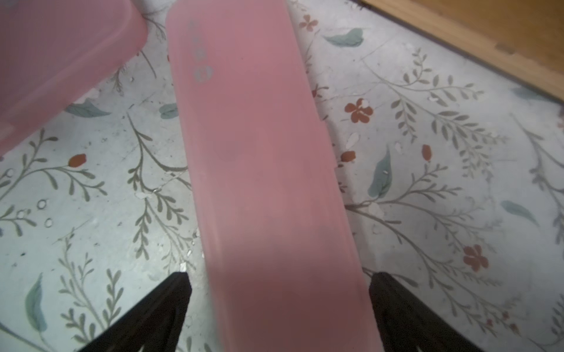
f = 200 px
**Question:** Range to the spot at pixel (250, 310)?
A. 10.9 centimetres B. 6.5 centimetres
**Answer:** A.

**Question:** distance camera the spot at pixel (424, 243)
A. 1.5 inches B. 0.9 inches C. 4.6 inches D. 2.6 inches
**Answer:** C.

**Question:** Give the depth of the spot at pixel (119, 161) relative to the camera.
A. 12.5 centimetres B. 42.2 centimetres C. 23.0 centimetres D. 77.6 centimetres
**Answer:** A.

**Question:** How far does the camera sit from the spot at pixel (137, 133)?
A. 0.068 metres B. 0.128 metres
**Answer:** B.

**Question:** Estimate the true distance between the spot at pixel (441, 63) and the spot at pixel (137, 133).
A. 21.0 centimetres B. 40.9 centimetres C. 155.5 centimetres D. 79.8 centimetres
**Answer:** A.

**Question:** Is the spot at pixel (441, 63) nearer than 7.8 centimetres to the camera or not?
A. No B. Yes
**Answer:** A.

